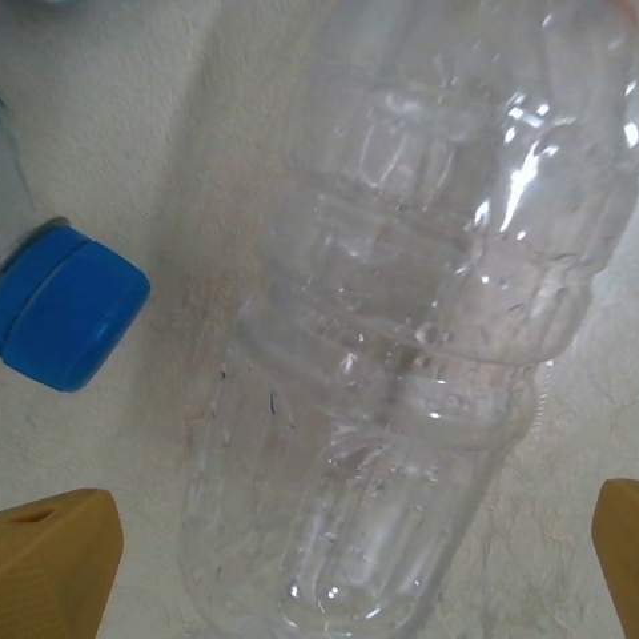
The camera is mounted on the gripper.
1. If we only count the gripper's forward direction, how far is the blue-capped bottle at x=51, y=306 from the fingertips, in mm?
17mm
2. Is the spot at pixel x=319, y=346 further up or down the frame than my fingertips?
up
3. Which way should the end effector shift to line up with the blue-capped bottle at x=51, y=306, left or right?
left
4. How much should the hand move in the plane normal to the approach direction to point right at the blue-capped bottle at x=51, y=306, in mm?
56mm left, then 31mm up
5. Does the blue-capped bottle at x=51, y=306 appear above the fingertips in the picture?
yes
